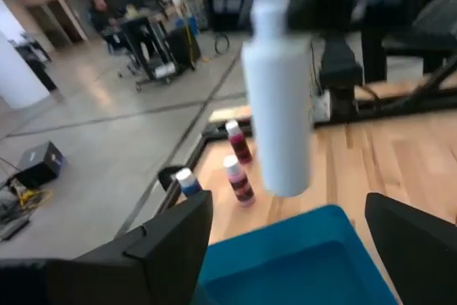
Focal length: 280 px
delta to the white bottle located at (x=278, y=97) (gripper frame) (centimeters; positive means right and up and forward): (0.0, 2.6, 10.9)
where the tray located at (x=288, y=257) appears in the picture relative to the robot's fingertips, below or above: below
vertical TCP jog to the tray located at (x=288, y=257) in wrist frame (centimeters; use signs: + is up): -23.2
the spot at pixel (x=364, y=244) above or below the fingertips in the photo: below
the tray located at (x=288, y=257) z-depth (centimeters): 41.4
